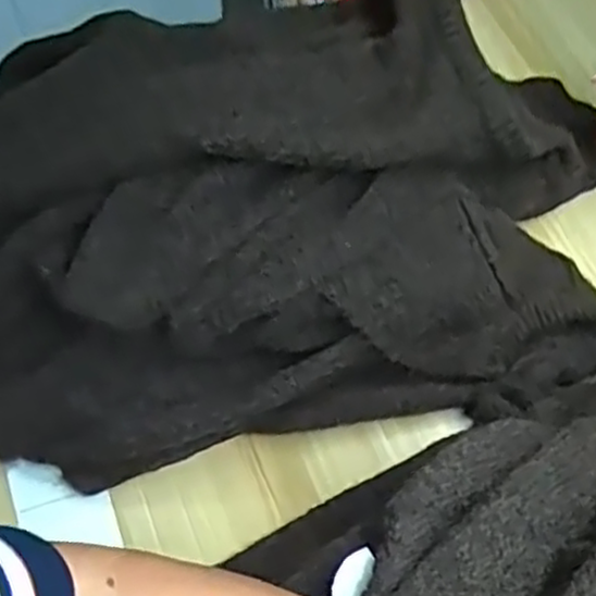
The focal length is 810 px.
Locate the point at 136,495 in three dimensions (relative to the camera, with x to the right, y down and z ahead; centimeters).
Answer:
(-13.6, 16.7, 68.4)

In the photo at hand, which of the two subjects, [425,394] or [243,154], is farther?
[425,394]

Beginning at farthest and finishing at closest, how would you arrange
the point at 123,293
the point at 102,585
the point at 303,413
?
1. the point at 303,413
2. the point at 123,293
3. the point at 102,585

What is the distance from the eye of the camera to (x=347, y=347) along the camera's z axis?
0.675 meters

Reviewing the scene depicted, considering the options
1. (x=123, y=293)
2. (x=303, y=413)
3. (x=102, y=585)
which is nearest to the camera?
(x=102, y=585)

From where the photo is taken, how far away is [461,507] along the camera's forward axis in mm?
473

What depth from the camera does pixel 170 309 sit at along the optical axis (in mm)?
619

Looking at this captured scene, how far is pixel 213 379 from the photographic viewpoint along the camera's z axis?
0.684 metres

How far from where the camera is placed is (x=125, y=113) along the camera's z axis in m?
0.661

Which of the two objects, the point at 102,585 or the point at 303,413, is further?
the point at 303,413

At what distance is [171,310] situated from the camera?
620mm

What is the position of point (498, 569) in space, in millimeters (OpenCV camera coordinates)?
(112, 152, 433)

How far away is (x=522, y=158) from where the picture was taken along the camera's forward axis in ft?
2.509

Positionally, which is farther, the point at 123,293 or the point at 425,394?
the point at 425,394

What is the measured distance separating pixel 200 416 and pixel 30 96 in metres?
0.327

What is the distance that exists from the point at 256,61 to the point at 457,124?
0.177m

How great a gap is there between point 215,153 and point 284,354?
168 mm

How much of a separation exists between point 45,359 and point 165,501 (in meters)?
0.152

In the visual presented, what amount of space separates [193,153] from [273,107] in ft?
0.271

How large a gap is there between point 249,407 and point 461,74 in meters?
0.343

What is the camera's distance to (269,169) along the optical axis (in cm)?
65.7

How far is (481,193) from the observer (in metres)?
0.760

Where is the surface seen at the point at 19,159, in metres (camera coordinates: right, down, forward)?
(-0.214, -0.103, 0.678)
